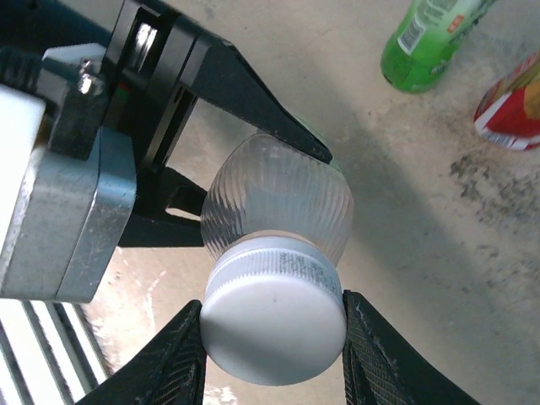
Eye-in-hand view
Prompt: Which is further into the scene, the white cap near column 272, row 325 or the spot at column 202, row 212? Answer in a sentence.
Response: In terms of distance to the camera, between the white cap near column 272, row 325 and the spot at column 202, row 212 the larger belongs to the spot at column 202, row 212.

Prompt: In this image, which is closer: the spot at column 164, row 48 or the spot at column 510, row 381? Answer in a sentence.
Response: Measured from the camera, the closer of the spot at column 164, row 48 and the spot at column 510, row 381 is the spot at column 164, row 48.

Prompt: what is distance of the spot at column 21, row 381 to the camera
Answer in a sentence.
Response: The distance from the camera to the spot at column 21, row 381 is 0.285 m.

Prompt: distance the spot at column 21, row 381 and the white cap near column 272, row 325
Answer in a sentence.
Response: The distance separating the spot at column 21, row 381 and the white cap near column 272, row 325 is roughly 0.323 m.

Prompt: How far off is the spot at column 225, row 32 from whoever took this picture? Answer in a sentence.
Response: The picture puts the spot at column 225, row 32 at a depth of 0.385 m.

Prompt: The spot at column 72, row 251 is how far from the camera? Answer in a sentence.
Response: The spot at column 72, row 251 is at a depth of 0.081 m.

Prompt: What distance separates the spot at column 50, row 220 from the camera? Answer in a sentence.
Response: The depth of the spot at column 50, row 220 is 0.075 m.

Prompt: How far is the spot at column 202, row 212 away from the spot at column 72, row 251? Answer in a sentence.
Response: The straight-line distance between the spot at column 202, row 212 and the spot at column 72, row 251 is 0.075 m.

